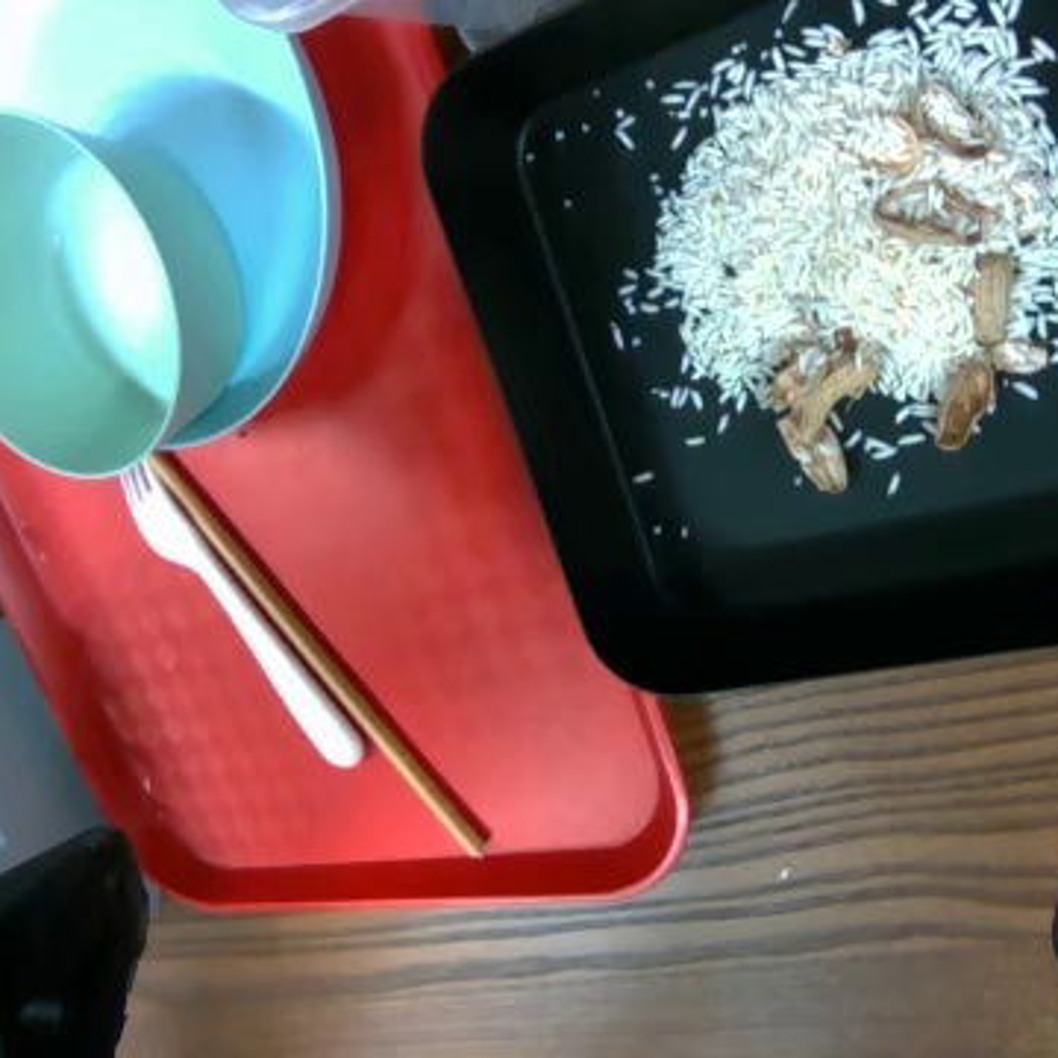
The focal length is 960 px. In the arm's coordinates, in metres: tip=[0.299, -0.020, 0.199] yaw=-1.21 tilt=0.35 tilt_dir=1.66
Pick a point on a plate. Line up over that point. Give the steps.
Plate: pixel (160, 74)
Going straight down, the gripper lands at: (841, 428)
Offset right in the picture ~ -0.232 m
Offset up in the picture ~ 0.104 m
Picture right, in the arm's axes = (cos(yaw), sin(yaw)) = (cos(-1.21), sin(-1.21)) = (0.353, -0.936)
Picture up, in the arm's axes = (-sin(yaw), cos(yaw)) = (0.936, 0.353)
Move = offset right * picture right + offset up * picture up = -0.232 * (0.353, -0.936) + 0.104 * (0.936, 0.353) = (0.015, 0.254) m
Target = tip + move = (0.299, -0.020) + (0.015, 0.254) = (0.314, 0.234) m
Length of the move = sqrt(0.015**2 + 0.254**2) = 0.254 m
Lined up to begin with (within 0.02 m)? 0.254 >= 0.02, so no
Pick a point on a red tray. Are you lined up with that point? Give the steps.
Red tray: pixel (368, 483)
Going straight down, the gripper lands at: (841, 428)
Offset right in the picture ~ -0.167 m
Offset up in the picture ~ -0.035 m
Picture right, in the arm's axes = (cos(yaw), sin(yaw)) = (cos(-1.21), sin(-1.21)) = (0.353, -0.936)
Picture up, in the arm's axes = (-sin(yaw), cos(yaw)) = (0.936, 0.353)
Move = offset right * picture right + offset up * picture up = -0.167 * (0.353, -0.936) + (-0.035) * (0.936, 0.353) = (-0.092, 0.144) m
Target = tip + move = (0.299, -0.020) + (-0.092, 0.144) = (0.207, 0.124) m
Length of the move = sqrt((-0.092)**2 + 0.144**2) = 0.171 m
Lined up (within 0.02 m)? 0.171 >= 0.02, so no
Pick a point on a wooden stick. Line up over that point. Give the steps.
Wooden stick: pixel (260, 586)
Going straight down, the gripper lands at: (841, 428)
Offset right in the picture ~ -0.220 m
Offset up in the picture ~ -0.083 m
Picture right, in the arm's axes = (cos(yaw), sin(yaw)) = (cos(-1.21), sin(-1.21)) = (0.353, -0.936)
Picture up, in the arm's axes = (-sin(yaw), cos(yaw)) = (0.936, 0.353)
Move = offset right * picture right + offset up * picture up = -0.220 * (0.353, -0.936) + (-0.083) * (0.936, 0.353) = (-0.155, 0.177) m
Target = tip + move = (0.299, -0.020) + (-0.155, 0.177) = (0.144, 0.157) m
Length of the move = sqrt((-0.155)**2 + 0.177**2) = 0.235 m
Lined up to begin with (within 0.02 m)? 0.235 >= 0.02, so no
